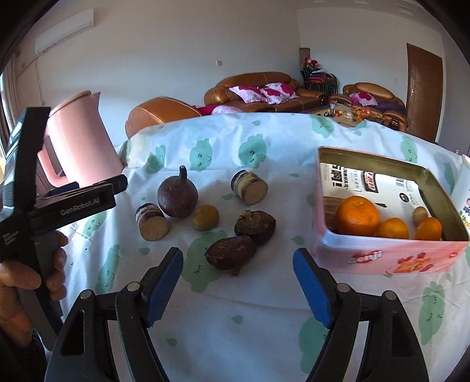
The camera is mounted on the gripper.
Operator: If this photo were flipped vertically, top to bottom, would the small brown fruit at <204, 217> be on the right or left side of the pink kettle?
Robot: Right.
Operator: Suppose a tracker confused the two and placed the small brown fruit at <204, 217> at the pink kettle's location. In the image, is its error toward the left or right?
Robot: Left.
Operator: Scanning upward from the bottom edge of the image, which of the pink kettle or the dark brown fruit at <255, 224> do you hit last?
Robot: The pink kettle.
